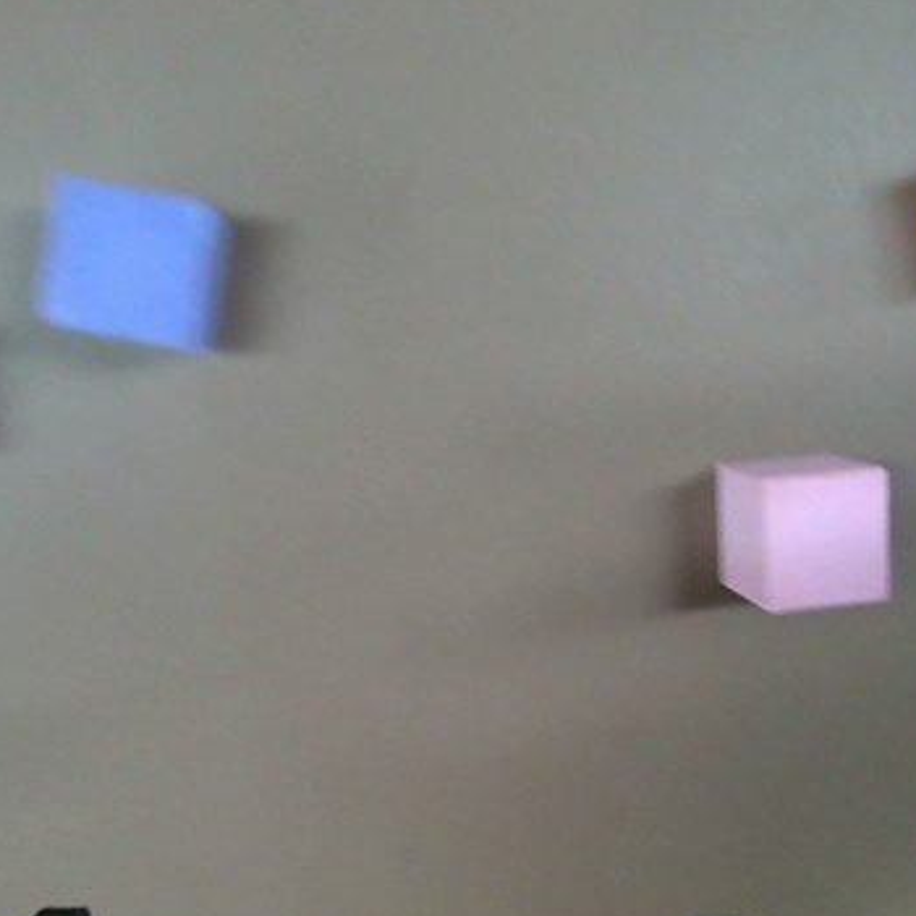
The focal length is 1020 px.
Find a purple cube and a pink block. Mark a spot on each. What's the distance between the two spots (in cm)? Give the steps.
Purple cube: pixel (129, 257), depth ≈ 41.0 cm
Pink block: pixel (804, 519), depth ≈ 45.9 cm
Difference across the image ≈ 30.8 cm
Depth difference = 45.9 - 41.0 = 4.9 cm
Total distance = √(difference across the image² + depth difference²) = √(30.8² + 4.9²) = 31.2 cm
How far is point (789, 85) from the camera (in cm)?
48.3
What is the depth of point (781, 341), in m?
0.509
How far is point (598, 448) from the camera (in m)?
0.510
